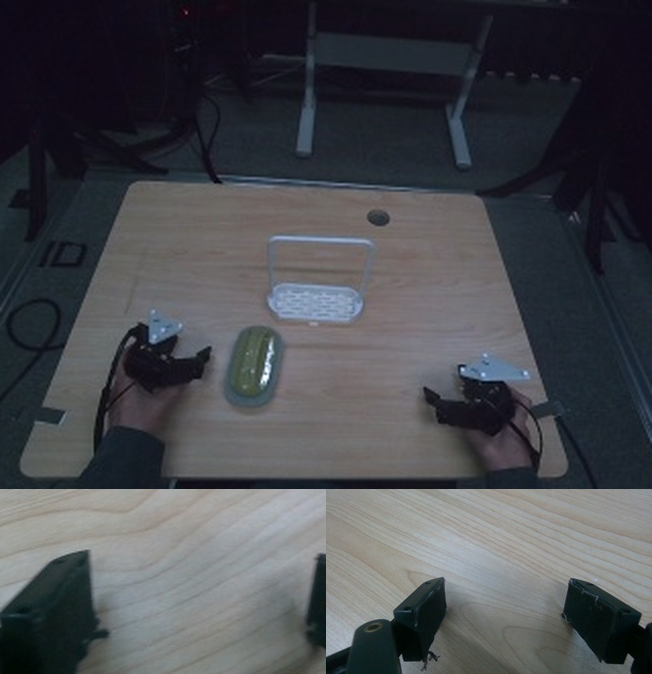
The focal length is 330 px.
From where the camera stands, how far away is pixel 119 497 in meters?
0.127

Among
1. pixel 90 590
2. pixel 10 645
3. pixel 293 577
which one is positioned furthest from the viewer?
pixel 293 577

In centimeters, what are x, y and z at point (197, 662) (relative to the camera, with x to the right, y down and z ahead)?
(1.1, 2.4, 10.1)

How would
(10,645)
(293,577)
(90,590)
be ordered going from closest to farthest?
(10,645) < (90,590) < (293,577)

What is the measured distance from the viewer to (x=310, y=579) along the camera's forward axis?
0.111 m

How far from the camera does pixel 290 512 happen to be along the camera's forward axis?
123 millimetres

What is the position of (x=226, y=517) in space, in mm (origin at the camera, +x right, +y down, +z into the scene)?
(24, -24, 122)

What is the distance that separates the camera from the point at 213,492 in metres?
0.127

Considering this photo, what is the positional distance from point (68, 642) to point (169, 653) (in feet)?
0.119

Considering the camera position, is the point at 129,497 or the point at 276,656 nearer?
the point at 276,656

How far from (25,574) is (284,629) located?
0.290ft

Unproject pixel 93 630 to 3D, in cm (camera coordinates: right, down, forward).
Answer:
(-2.1, 1.5, 10.2)

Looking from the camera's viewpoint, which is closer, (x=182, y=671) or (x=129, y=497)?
(x=182, y=671)

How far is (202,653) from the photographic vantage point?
10.2cm

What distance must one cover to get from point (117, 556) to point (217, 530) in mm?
38

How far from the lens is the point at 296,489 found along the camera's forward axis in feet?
0.417

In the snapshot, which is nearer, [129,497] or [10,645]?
[10,645]

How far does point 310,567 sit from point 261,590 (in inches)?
0.79

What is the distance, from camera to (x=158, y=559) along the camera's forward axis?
0.115 meters

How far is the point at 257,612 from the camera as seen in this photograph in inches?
4.19

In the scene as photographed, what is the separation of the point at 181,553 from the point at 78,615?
4.9 centimetres

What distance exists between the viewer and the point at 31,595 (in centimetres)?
6.9

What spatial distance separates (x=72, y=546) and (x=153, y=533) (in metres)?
0.030
